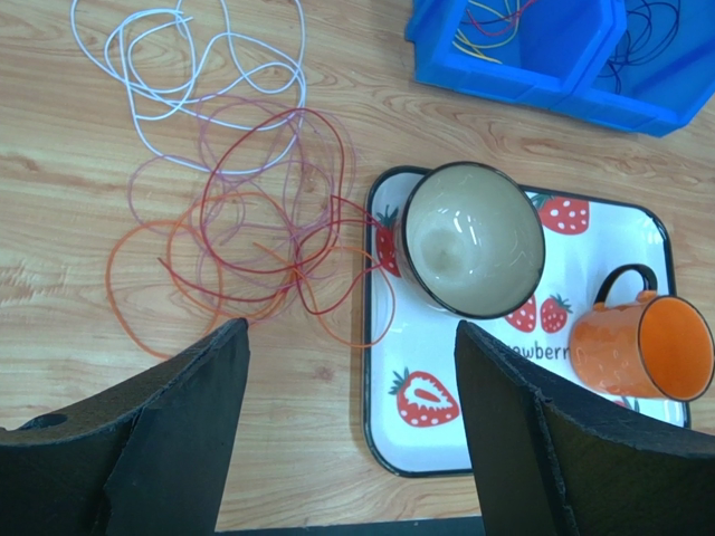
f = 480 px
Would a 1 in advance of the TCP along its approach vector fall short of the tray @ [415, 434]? yes
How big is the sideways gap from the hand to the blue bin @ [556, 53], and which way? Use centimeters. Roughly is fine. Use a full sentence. To line the gripper up with the blue bin @ [556, 53], it needs to move 20 cm right.
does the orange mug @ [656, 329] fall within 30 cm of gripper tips no
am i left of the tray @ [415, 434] yes
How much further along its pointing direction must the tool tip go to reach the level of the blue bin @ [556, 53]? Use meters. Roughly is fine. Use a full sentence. To be level with the blue bin @ [556, 53], the gripper must still advance 0.39 m.
